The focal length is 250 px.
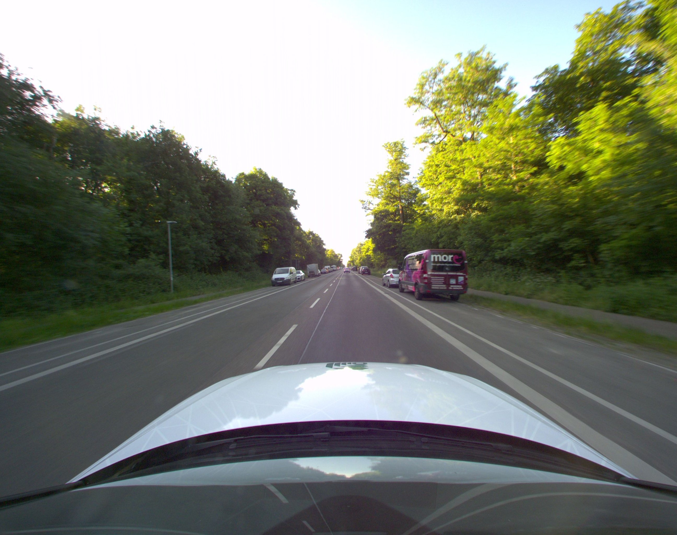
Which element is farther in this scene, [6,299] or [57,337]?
[6,299]

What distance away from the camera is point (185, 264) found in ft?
68.2

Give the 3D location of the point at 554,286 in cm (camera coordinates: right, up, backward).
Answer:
(981, -92, -1177)

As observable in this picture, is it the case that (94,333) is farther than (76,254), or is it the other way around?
(76,254)

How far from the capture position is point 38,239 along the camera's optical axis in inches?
396

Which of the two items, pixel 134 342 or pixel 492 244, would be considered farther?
pixel 492 244

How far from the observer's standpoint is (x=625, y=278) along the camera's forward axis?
932 cm

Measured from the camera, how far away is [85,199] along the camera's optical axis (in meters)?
12.3

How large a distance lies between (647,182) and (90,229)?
66.2 ft

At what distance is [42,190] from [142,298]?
7.12 m

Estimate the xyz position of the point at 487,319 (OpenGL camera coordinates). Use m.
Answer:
(4.26, -1.55, -7.46)

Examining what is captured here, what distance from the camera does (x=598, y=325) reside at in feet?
20.8

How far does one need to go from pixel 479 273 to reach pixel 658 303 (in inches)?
556

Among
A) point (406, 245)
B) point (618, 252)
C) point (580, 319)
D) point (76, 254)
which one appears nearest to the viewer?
point (580, 319)

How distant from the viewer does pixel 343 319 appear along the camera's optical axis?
736cm

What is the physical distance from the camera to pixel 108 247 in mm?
13135

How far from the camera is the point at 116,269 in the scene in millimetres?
16512

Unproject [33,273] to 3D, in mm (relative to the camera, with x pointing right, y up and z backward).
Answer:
(-13138, -325, -10754)

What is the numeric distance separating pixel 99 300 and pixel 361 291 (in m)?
14.3

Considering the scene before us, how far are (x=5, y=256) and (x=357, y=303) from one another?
49.0 ft

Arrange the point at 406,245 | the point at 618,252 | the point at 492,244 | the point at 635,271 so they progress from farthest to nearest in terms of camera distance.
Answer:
1. the point at 406,245
2. the point at 492,244
3. the point at 635,271
4. the point at 618,252

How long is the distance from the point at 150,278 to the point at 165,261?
17.2 ft

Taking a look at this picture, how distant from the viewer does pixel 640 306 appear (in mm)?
7703
